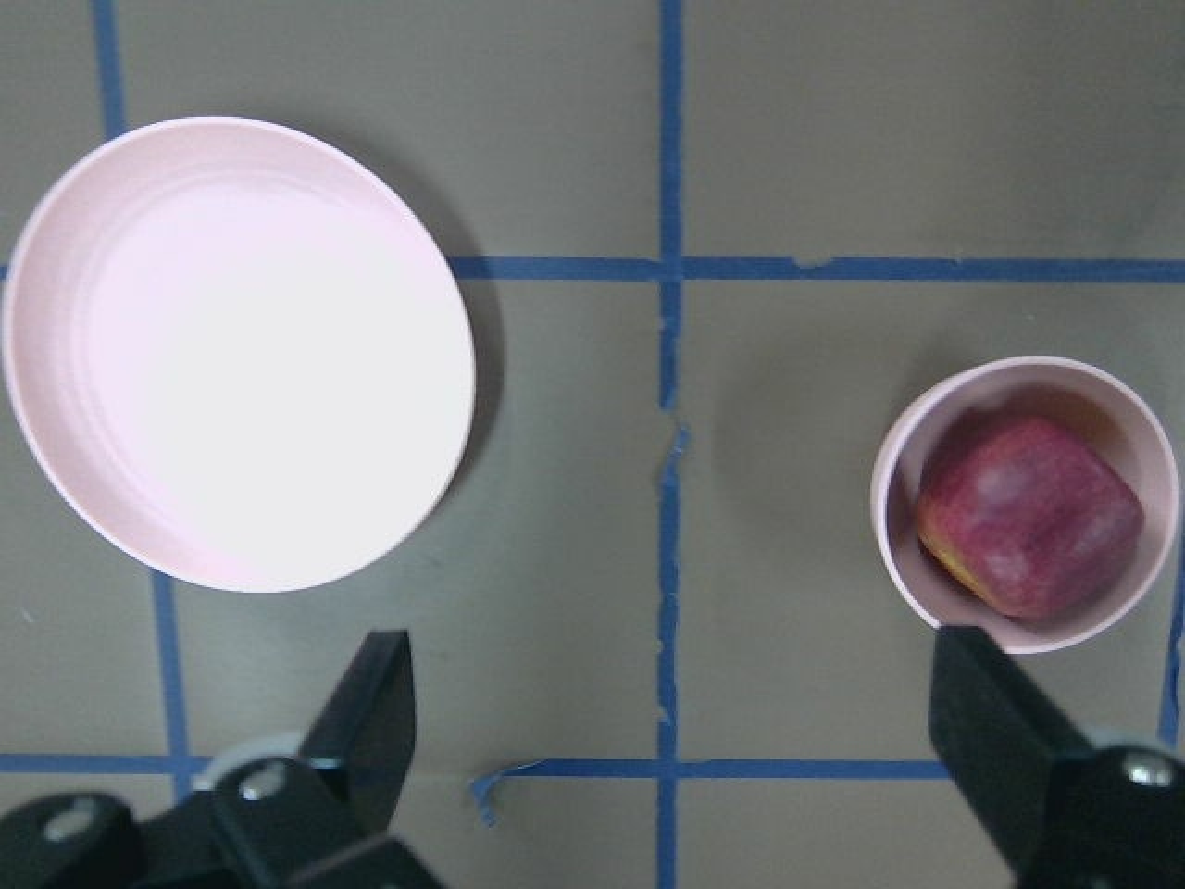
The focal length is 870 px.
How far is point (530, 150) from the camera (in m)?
0.374
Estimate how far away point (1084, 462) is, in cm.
33.3
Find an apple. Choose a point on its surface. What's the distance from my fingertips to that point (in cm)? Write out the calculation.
Where the fingertips would meet: pixel (670, 651), depth ≈ 15.9 cm
Apple: pixel (1022, 510), depth ≈ 33.4 cm
Forward = object depth − fingertip depth = 33.4 − 15.9 = 17.5 cm
Right of the fingertips ≈ 14.9 cm
Down from the fingertips ≈ -1.2 cm
Straight-line distance = √(forward² + right² + down²) = √(17.5² + 14.9² + (-1.2)²) = 23.0 cm
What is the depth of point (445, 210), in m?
0.378
